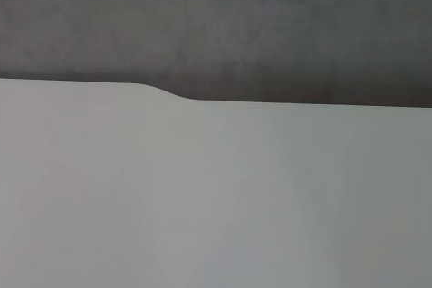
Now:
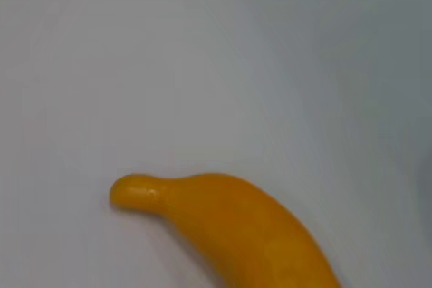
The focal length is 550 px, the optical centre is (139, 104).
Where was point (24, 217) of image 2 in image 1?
out of view
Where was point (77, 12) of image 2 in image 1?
[172, 222]
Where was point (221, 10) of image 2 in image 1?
[295, 242]
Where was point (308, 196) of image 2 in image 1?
out of view
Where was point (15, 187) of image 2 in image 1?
out of view
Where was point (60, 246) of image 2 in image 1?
out of view
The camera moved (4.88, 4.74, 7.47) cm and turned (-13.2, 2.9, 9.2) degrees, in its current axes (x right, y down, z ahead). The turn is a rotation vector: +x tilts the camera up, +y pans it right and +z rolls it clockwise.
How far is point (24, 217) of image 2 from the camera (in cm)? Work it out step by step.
Same point in image 1: out of view, so can't triangulate
Depth by eye ≈ 25.0 cm
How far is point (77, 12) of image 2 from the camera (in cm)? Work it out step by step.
Same point in image 1: (172, 222)
Lens distortion: small
With the camera's turn undone = (172, 222) rotated by (13.2, -2.9, -9.2) degrees = (152, 90)
Disparity in y = 90 − 12 = 78 px
Pixels from centre = 90 − 104 = -14 px
Depth = (focal length × move down − pixels from centre × move ahead) / disparity = (550 × 4.74 − (-14) × 7.47) / 78 = (2607 − (-104.58)) / 78 = 2711.58 / 78 = 34.8 cm
